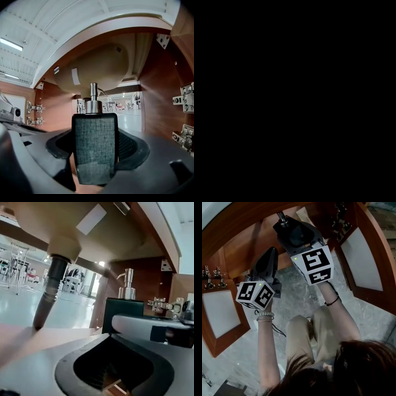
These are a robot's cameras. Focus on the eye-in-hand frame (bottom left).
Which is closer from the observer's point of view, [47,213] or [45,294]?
[47,213]

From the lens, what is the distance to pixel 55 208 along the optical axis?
11.6 cm

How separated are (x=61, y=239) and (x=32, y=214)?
0.076 metres

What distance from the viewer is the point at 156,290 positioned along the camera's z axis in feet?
0.967

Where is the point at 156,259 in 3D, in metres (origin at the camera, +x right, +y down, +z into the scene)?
(0.219, -0.144, 0.300)

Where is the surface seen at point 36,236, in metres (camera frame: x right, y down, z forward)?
(-0.162, -0.156, 0.205)

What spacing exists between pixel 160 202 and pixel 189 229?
9.617 ft

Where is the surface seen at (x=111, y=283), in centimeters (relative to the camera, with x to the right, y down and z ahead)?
(6.8, -7.4, 47.2)

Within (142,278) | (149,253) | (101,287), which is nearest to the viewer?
(149,253)

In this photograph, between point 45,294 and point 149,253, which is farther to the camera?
point 149,253

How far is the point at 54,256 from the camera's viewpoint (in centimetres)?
19.8

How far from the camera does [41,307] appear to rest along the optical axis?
228 millimetres

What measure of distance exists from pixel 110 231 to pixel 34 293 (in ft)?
6.056

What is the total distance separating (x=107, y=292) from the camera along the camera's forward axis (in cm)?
48.1

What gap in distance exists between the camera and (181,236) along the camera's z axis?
160.5 centimetres

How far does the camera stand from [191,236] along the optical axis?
4.606 feet

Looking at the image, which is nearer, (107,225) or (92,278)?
(107,225)

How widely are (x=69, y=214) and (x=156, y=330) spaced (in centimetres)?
21.9

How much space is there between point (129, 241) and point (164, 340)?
0.218 m

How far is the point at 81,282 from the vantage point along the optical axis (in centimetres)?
534.0

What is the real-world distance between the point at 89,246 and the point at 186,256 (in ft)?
8.545

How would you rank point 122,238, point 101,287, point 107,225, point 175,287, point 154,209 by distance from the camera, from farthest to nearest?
point 101,287 > point 175,287 > point 122,238 > point 107,225 > point 154,209

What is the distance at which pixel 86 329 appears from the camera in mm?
360
